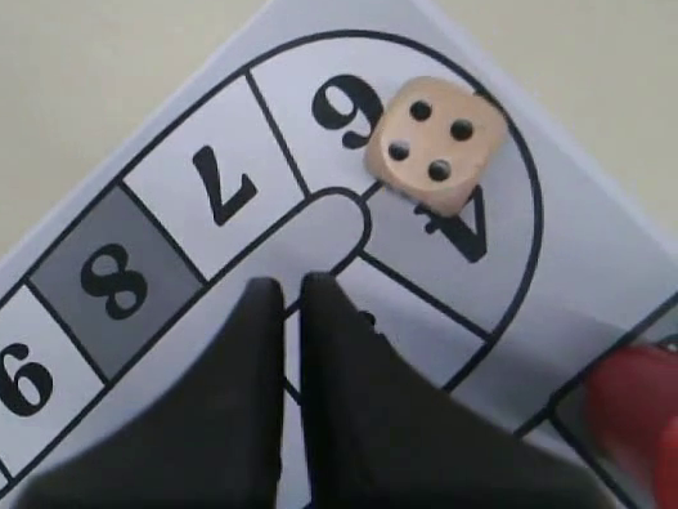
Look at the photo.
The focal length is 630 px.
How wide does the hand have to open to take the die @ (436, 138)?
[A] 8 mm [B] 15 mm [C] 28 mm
C
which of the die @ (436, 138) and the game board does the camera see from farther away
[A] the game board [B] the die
A
